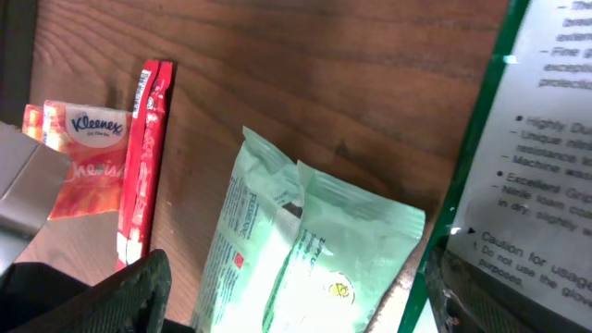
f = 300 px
So if I just push forward from here, do I pass within 1cm of the pale green packet at column 358, row 237? True or false?
False.
sideways and vertical correction to aim the gripper at the barcode at column 144, row 75? Reply in plain English.
It needs 10.0cm to the left and 4.3cm up.
image from the wrist: is it up or down to get on the tissue packet at column 85, row 129
Reply in plain English.
Needs to go up.
Is the tissue packet at column 85, row 129 on the gripper's right or left side? Reply in plain English.
The tissue packet at column 85, row 129? left.
